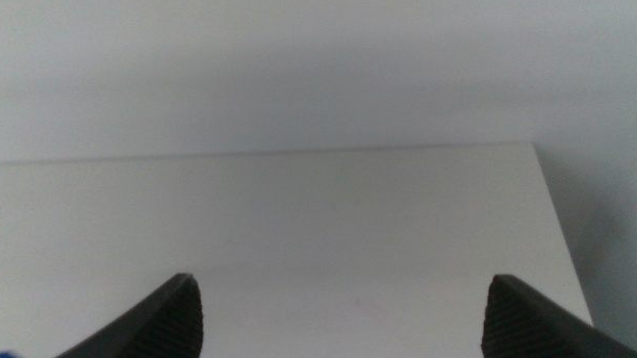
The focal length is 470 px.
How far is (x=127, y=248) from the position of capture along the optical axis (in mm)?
578

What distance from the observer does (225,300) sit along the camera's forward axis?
0.52m

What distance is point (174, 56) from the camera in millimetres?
565

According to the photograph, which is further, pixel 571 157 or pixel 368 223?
pixel 571 157

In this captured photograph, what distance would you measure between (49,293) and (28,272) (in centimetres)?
4.9

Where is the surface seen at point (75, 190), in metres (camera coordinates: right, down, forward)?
(-0.335, 0.016, 0.653)

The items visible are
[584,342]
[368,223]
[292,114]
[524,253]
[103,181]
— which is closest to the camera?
[584,342]

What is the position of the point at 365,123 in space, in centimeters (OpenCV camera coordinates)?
(6.2, -7.3, 61.7)

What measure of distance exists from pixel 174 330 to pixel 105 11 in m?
0.53

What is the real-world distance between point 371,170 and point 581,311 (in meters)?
0.28

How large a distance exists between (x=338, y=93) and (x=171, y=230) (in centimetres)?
27.0

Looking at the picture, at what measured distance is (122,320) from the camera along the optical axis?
0.09 m

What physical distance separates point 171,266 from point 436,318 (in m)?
0.30

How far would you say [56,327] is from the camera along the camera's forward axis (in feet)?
1.71

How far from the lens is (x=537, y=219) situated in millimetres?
544

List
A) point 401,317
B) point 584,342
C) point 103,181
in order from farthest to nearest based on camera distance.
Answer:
point 103,181
point 401,317
point 584,342

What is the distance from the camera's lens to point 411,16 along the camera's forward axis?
0.51 metres

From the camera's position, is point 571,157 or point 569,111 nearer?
point 569,111

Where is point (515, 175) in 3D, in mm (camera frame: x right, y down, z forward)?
(247, -5, 591)

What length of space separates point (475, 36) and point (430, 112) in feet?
0.36

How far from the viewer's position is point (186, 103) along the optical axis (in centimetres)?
61.0

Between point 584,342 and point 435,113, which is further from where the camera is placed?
point 435,113

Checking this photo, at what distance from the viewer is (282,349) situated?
1.559 ft
